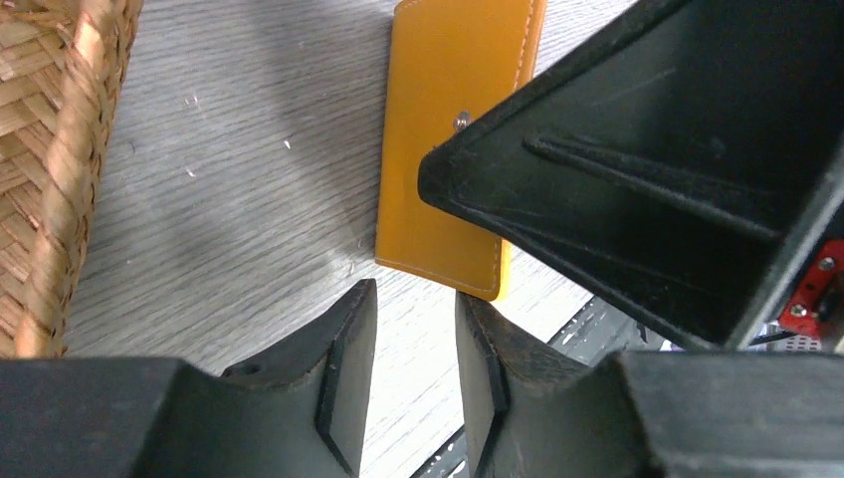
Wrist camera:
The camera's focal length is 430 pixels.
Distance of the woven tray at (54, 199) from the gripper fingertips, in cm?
Roughly 10.1 cm.

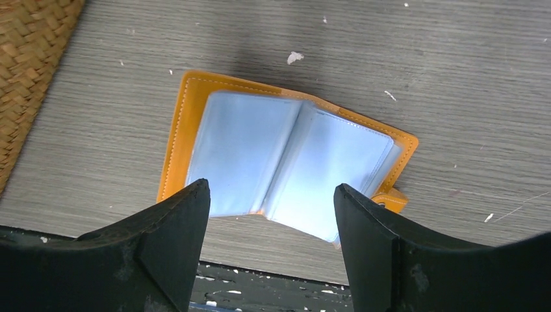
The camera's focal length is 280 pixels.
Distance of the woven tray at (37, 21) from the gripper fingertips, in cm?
Roughly 15.3 cm.

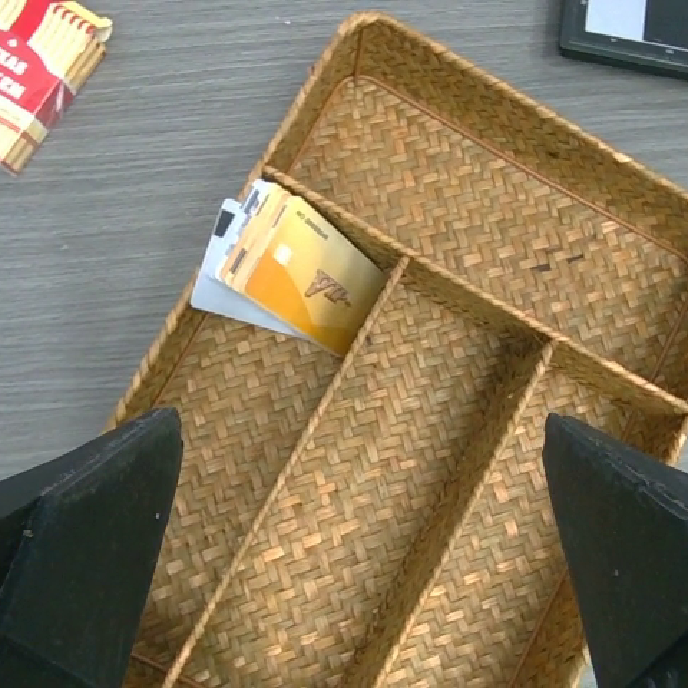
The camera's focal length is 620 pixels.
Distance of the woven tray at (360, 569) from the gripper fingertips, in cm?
Roughly 22.2 cm.

